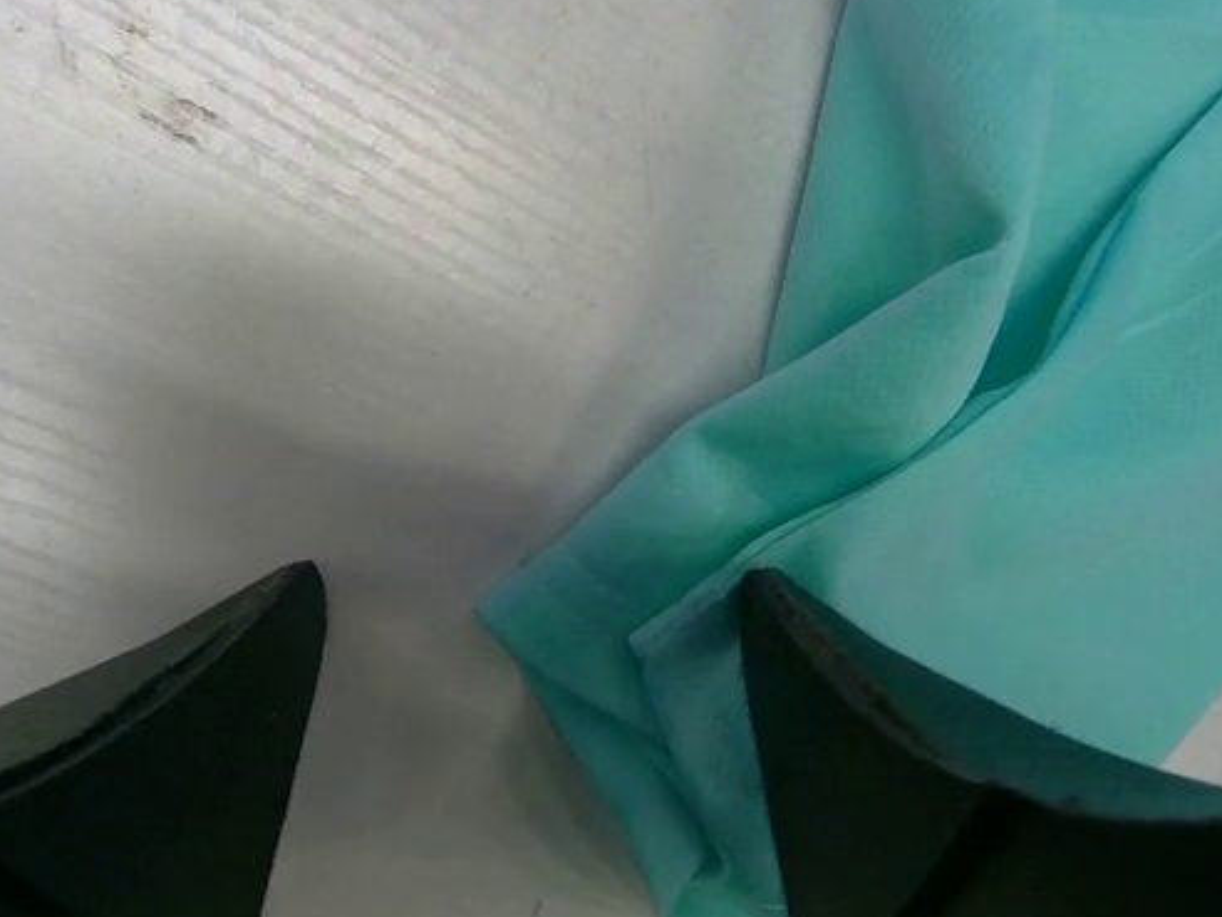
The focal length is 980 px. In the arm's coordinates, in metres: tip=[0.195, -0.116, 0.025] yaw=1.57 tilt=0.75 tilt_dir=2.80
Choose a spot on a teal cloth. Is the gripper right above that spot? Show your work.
Teal cloth: at (1047, 432)
Going straight down, the gripper lands at: (515, 563)
Offset right in the image ~ 0.100 m
Offset up in the image ~ 0.019 m
Image right, in the arm's axes = (cos(yaw), sin(yaw)) = (cos(1.57), sin(1.57)) = (0.001, 1.000)
Image up, in the arm's axes = (-sin(yaw), cos(yaw)) = (-1.000, 0.001)
Move = offset right * image right + offset up * image up = 0.100 * (0.001, 1.000) + 0.019 * (-1.000, 0.001) = (-0.019, 0.100) m
Goal = tip + move = (0.195, -0.116) + (-0.019, 0.100) = (0.176, -0.016) m
Distance to move = sqrt((-0.019)**2 + 0.100**2) = 0.102 m
Lined up (within 0.02 m)? 0.102 >= 0.02, so no
